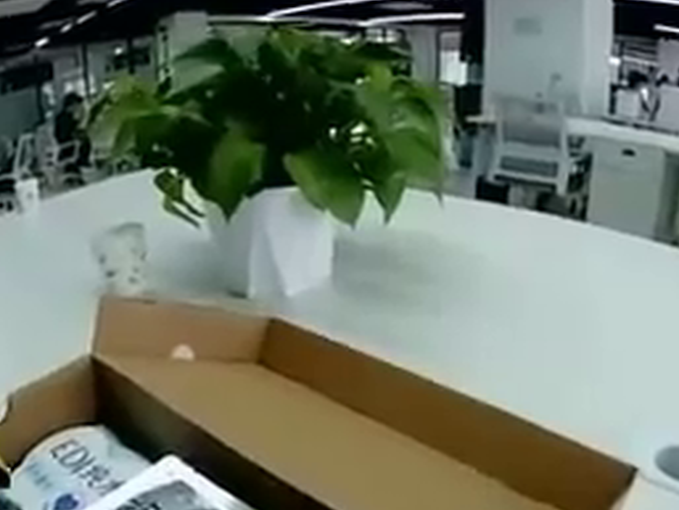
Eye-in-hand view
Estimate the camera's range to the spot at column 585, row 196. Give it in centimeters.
Estimated at 296.8 cm.
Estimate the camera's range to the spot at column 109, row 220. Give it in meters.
1.094 m from the camera.
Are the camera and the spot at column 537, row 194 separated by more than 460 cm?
No
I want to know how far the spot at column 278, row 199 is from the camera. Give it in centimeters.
57.8 cm or so.
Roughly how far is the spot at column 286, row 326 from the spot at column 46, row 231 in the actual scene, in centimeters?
Around 89.9 cm, point to point.
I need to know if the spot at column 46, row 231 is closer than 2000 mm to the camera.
Yes
